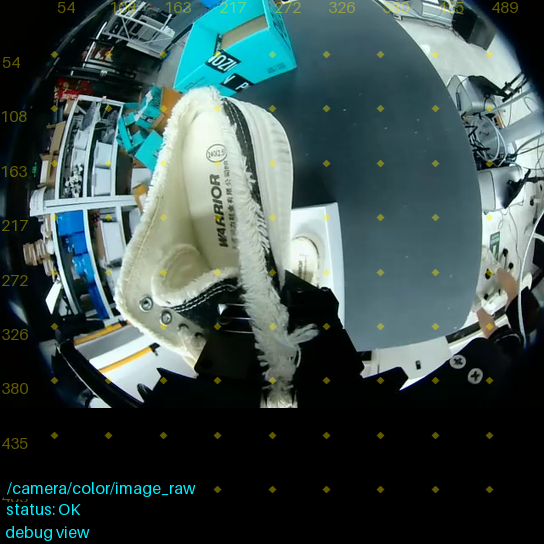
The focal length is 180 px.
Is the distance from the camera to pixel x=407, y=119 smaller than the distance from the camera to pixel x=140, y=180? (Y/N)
Y.
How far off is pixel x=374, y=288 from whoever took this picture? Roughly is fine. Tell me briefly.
317 mm or so.
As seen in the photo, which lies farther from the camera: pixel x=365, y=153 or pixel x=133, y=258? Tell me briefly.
It's pixel x=365, y=153.
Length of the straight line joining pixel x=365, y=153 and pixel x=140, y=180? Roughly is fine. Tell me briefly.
Around 2062 mm, point to point.
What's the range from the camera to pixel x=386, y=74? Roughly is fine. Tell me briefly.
Looks like 264 mm.
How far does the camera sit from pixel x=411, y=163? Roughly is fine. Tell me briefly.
272 mm from the camera.
